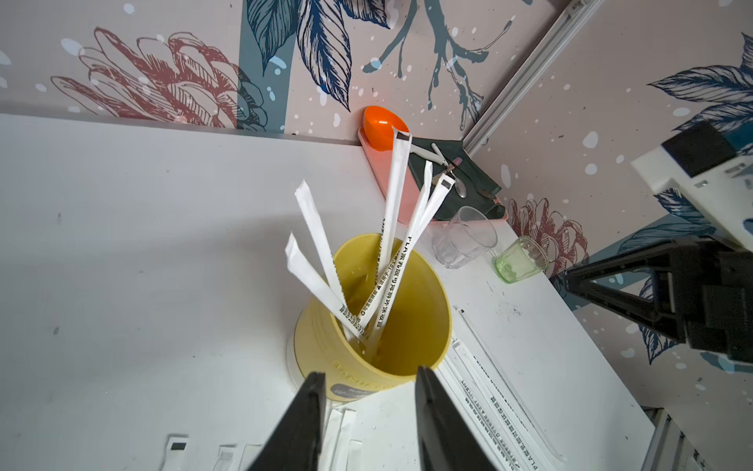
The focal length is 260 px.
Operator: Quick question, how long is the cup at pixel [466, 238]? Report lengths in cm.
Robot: 11.4 centimeters
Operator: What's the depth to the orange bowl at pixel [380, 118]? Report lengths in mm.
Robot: 615 millimeters
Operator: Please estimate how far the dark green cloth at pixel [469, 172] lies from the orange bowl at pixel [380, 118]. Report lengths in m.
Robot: 0.301 meters
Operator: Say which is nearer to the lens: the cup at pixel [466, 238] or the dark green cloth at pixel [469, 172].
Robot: the cup
